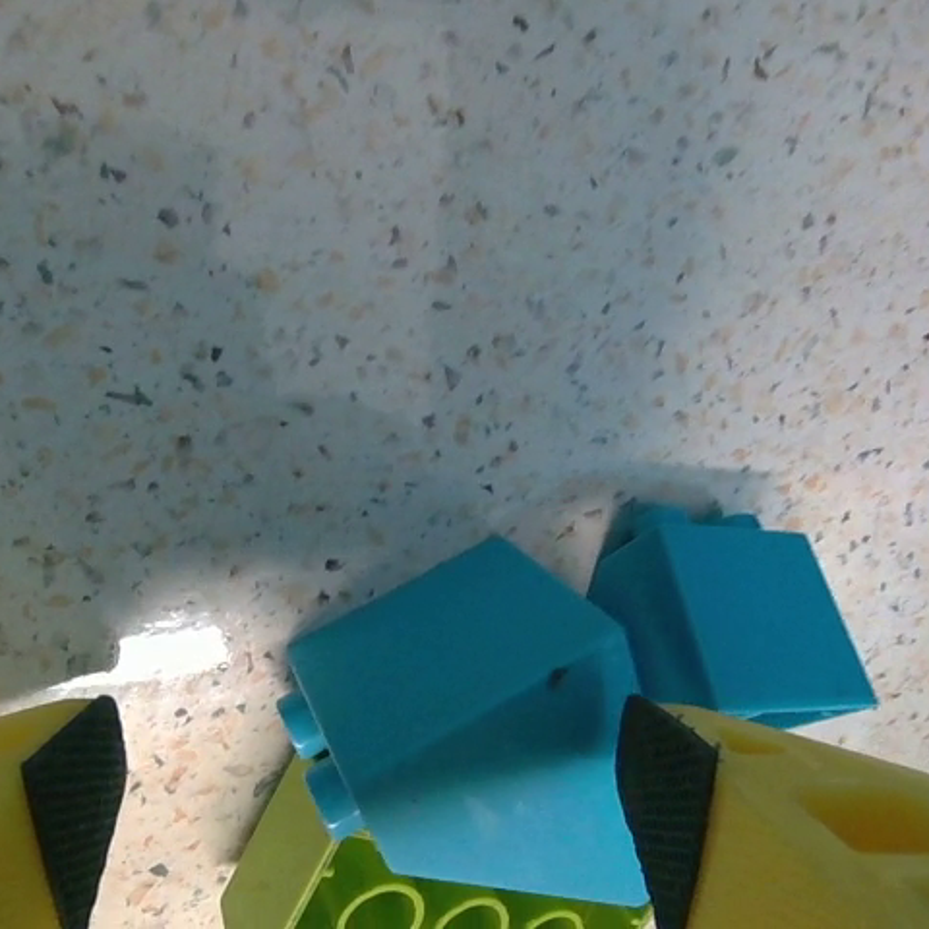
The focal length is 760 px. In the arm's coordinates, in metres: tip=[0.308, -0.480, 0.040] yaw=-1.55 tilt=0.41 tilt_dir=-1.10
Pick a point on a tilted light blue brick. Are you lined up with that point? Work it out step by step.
Tilted light blue brick: at (459, 697)
Going straight down, the gripper lands at: (371, 740)
Error right in the image ≈ 0.011 m
Error up in the image ≈ 0.006 m
Image right, in the arm's axes = (cos(yaw), sin(yaw)) = (cos(-1.55), sin(-1.55)) = (0.021, -1.000)
Image up, in the arm's axes = (-sin(yaw), cos(yaw)) = (1.000, 0.021)
Move = error right × image right + error up × image up = 0.011 × (0.021, -1.000) + 0.006 × (1.000, 0.021) = (0.006, -0.011) m
New position = tip + move = (0.308, -0.480) + (0.006, -0.011) = (0.314, -0.491) m
Length of the move = √(0.006² + (-0.011)²) = 0.013 m
Lined up (within 0.02 m)? 0.013 < 0.02, so yes
